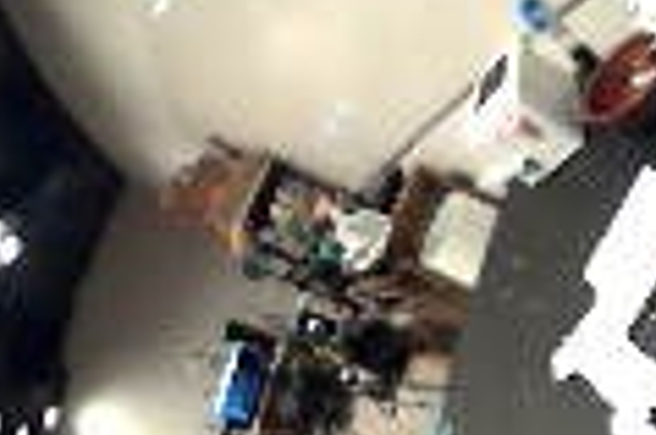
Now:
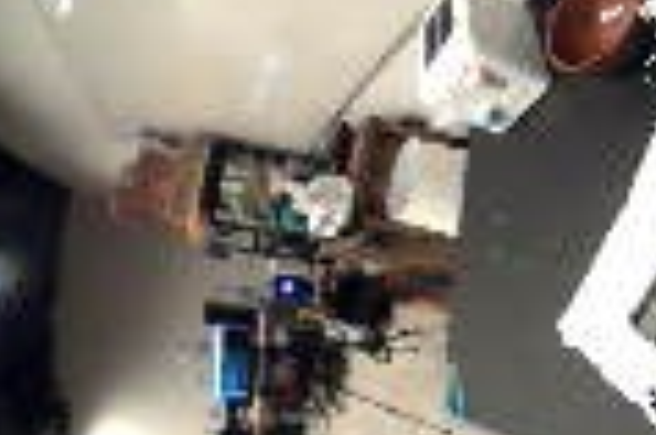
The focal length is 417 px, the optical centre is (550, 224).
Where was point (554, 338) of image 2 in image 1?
[550, 377]
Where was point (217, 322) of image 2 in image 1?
[236, 339]
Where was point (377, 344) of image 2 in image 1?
[386, 393]
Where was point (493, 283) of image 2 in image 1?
[502, 322]
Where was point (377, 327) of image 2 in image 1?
[389, 377]
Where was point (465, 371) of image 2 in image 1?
[458, 405]
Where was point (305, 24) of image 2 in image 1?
[378, 67]
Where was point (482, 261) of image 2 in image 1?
[495, 301]
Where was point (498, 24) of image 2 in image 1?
[544, 82]
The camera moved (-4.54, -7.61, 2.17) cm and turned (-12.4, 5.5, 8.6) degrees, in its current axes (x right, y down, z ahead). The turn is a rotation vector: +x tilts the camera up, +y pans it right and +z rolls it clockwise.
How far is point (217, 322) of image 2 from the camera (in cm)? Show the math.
In image 1: (236, 339)
Lens distortion: too large to triangulate
Depth ≈ 417.1 cm
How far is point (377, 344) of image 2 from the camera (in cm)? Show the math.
In image 1: (386, 393)
Lens distortion: too large to triangulate
Depth ≈ 286.6 cm
